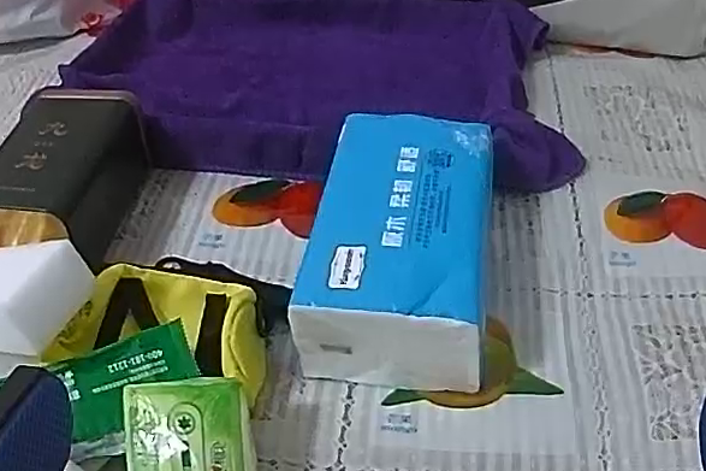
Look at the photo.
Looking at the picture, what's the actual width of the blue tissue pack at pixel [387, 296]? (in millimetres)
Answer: Just about 85 millimetres.
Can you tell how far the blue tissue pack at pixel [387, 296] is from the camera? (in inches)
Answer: The depth is 13.0 inches.
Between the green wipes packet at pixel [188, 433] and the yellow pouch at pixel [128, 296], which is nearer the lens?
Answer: The green wipes packet.
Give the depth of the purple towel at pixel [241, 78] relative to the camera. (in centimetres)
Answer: I'd estimate 57.8 centimetres.
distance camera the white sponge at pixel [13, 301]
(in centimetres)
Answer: Depth: 29.0 centimetres.
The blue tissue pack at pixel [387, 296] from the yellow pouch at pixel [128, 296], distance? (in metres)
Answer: Best guess: 0.132 metres.
